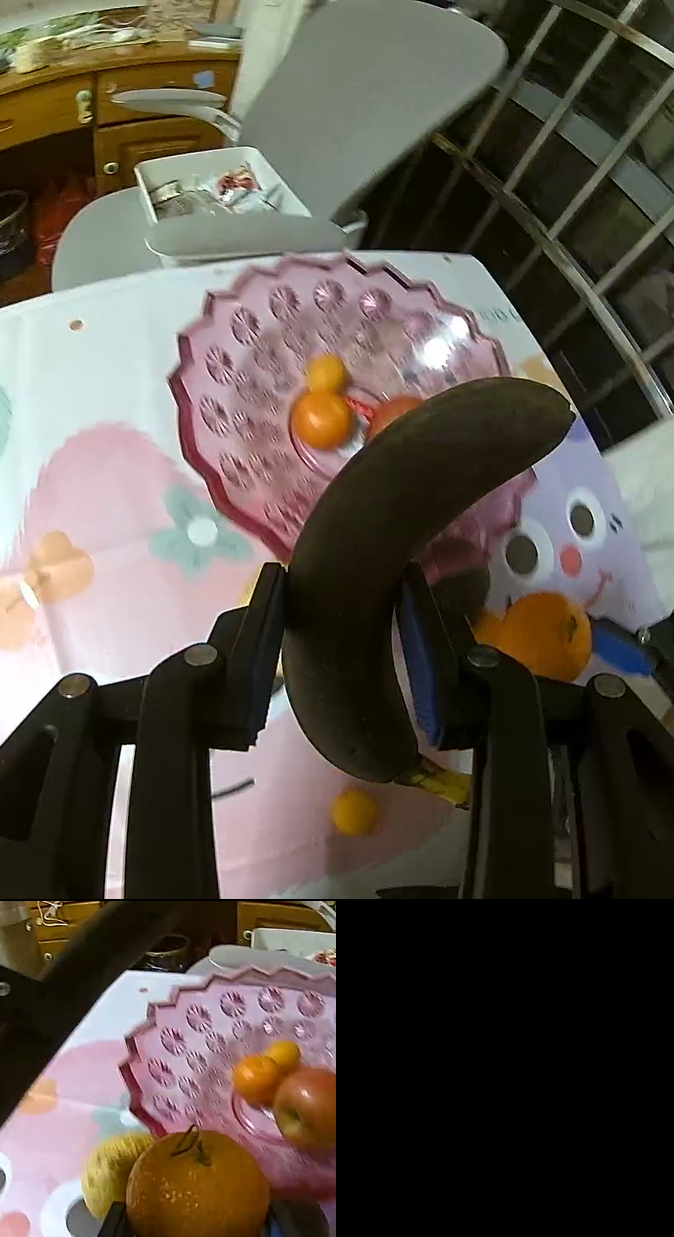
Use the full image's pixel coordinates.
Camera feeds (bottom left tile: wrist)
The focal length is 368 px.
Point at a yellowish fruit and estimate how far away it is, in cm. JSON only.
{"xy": [106, 1175], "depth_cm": 23.2}
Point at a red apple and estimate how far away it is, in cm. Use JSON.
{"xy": [315, 1106], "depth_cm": 25.9}
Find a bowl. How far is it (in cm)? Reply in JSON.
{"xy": [195, 1025], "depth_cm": 35.4}
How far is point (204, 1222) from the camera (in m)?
0.096
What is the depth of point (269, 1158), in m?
0.279
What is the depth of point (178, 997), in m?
0.347
